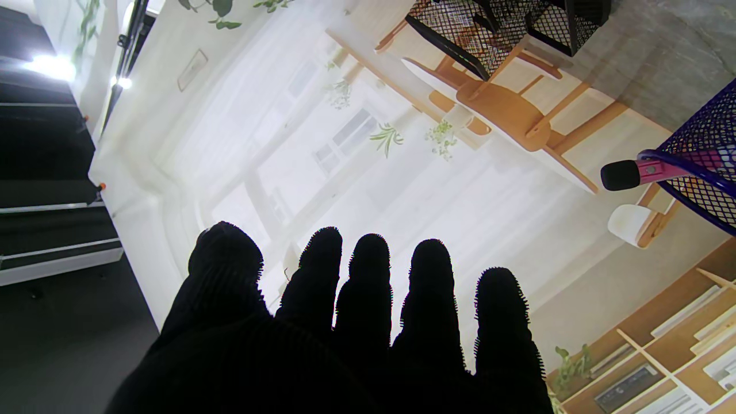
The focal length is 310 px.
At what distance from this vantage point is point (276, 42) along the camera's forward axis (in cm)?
81.4

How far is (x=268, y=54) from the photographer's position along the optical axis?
82.2 cm

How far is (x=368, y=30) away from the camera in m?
0.694

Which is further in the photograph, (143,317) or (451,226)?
(143,317)

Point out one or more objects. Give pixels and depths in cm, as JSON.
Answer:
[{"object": "pink pen", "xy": [639, 172], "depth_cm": 17.5}]

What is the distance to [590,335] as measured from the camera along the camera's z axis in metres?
0.390

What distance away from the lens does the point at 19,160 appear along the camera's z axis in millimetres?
2865

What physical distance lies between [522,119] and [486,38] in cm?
23.2

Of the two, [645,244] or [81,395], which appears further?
[81,395]

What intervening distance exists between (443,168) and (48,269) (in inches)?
134.19

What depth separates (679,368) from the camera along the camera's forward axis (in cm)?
34.6

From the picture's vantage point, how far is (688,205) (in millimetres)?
206

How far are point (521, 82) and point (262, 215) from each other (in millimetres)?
564

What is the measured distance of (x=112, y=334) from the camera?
2489 millimetres

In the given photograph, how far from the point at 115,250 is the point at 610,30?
3586 mm

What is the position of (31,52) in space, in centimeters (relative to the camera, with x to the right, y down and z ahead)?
(-318.2, -153.8, 296.9)

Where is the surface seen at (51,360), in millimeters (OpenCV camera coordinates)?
(-2214, 1074, 2211)

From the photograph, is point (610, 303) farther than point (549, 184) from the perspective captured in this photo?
No
